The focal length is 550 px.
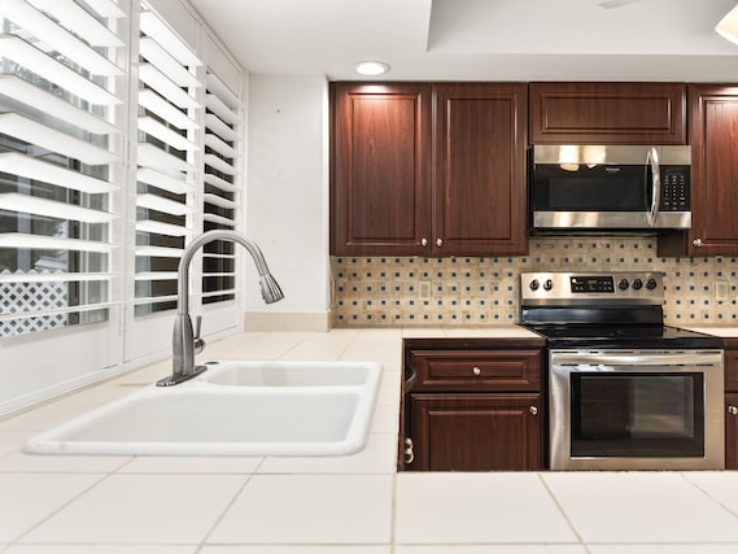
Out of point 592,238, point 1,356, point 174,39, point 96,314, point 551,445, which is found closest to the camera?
point 1,356

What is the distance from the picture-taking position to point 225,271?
8.26 feet

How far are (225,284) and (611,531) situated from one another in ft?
7.02

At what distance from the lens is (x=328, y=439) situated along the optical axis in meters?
1.25

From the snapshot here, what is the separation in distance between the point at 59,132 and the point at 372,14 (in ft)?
4.14

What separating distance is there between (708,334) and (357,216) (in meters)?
1.70

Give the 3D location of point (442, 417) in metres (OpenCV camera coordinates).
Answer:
(0.32, 0.61, 2.37)

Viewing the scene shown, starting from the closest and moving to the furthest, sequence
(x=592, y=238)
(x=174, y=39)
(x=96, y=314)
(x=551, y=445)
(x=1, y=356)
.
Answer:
(x=1, y=356), (x=96, y=314), (x=174, y=39), (x=551, y=445), (x=592, y=238)

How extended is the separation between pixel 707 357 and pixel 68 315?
2386 mm

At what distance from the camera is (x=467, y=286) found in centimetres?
297

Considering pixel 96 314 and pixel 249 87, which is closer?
pixel 96 314

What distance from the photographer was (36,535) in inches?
23.2

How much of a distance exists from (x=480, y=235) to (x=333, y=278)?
82 cm

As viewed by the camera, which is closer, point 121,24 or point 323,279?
point 121,24

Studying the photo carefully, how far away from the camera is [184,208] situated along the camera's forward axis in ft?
6.02

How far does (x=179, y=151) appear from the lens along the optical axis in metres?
2.02

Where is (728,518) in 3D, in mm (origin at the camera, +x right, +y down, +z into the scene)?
(403, 271, 606)

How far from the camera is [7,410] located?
1096 millimetres

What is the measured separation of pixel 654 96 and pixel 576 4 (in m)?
0.62

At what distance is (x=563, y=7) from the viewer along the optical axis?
2.40m

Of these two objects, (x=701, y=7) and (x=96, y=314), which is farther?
(x=701, y=7)

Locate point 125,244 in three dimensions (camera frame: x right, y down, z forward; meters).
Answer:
(-0.64, -0.09, 1.48)

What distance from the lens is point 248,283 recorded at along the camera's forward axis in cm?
265
